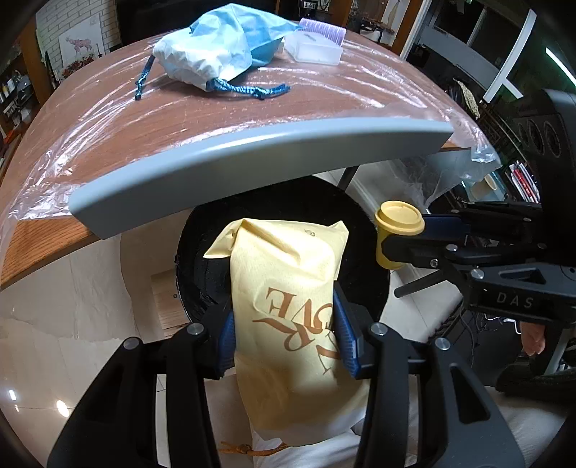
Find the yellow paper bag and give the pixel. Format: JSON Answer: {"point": [288, 324]}
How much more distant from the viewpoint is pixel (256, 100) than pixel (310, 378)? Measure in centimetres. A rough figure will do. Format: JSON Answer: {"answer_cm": 7}
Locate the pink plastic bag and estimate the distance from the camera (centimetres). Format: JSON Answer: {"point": null, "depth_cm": null}
